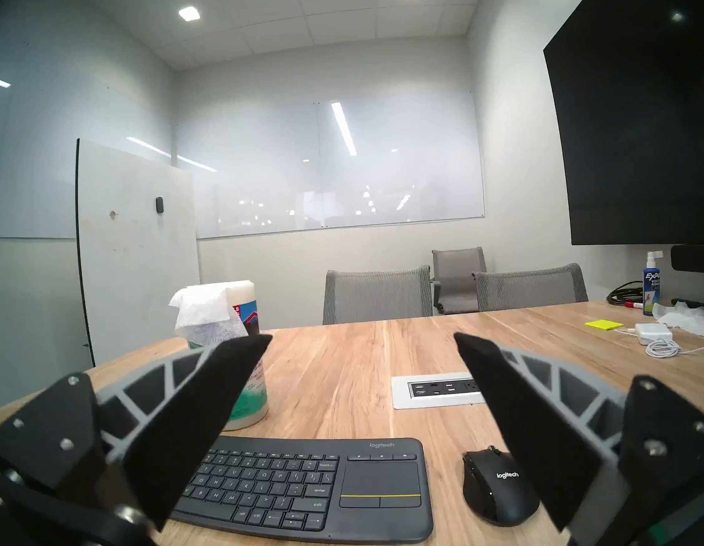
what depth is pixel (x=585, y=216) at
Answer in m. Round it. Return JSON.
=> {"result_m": 1.13}
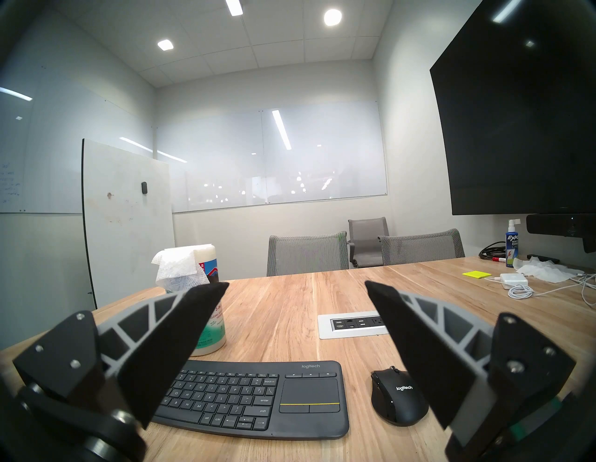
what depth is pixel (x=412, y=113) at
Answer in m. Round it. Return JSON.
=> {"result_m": 1.87}
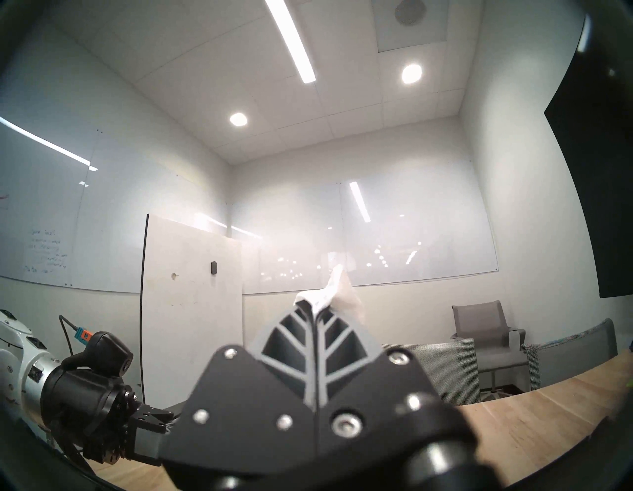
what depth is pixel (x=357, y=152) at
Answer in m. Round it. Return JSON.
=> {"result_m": 2.86}
